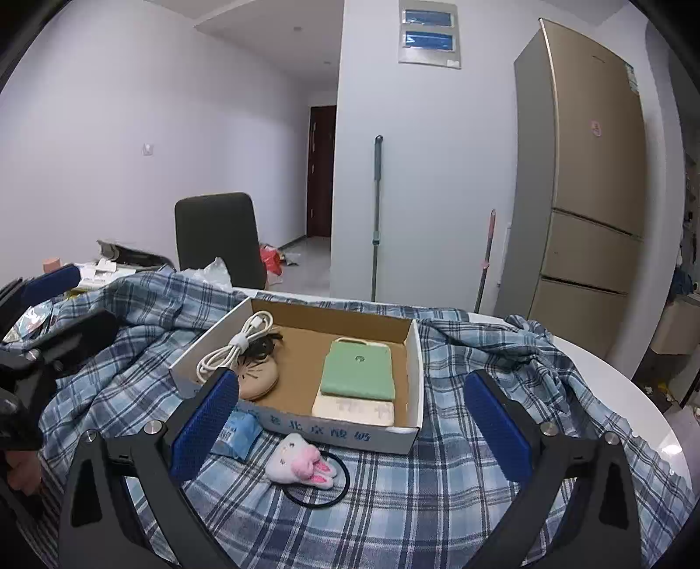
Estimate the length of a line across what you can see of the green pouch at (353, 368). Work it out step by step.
True size ≈ 7.0 cm
Opposite edges: (323, 365), (391, 372)
Apparent size = sqrt((391 - 323)^2 + (372 - 365)^2) = 68 px
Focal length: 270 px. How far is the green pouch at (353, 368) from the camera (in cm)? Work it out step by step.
Depth = focal length * true size / apparent size = 270 * 7.0 / 68 = 27.8 cm
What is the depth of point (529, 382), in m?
0.26
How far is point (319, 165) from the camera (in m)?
3.82
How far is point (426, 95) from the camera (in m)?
1.04
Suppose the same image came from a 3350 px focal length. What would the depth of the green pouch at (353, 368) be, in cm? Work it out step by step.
Depth = focal length * true size / apparent size = 3350 * 7.0 / 68 = 344.9 cm
